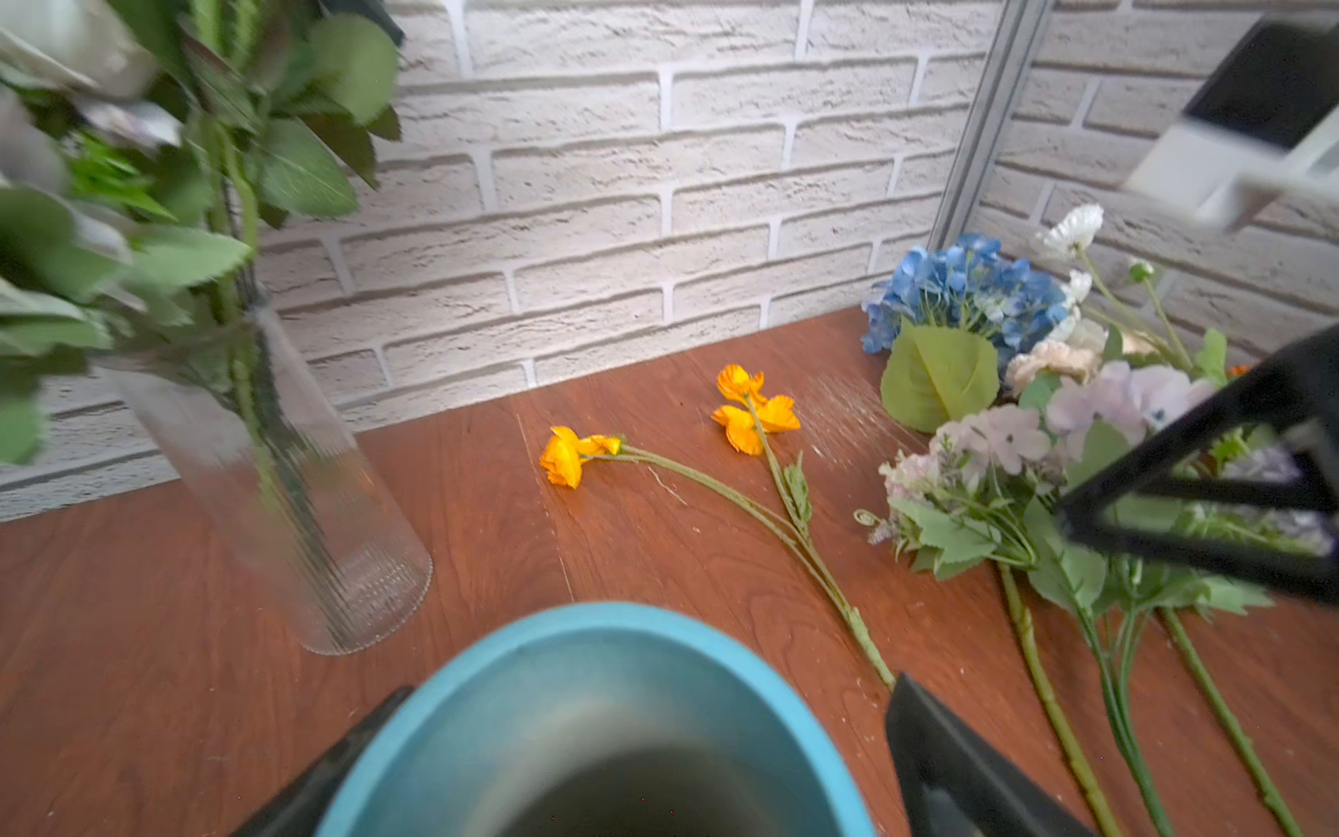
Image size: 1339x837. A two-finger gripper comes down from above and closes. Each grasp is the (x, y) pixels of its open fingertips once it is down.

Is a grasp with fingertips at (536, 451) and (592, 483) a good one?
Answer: Yes

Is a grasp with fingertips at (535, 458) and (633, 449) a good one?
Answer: Yes

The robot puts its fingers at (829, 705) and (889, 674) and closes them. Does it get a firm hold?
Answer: No

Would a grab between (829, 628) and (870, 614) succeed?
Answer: Yes

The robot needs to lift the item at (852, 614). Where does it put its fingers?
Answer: [[826, 624], [866, 610]]

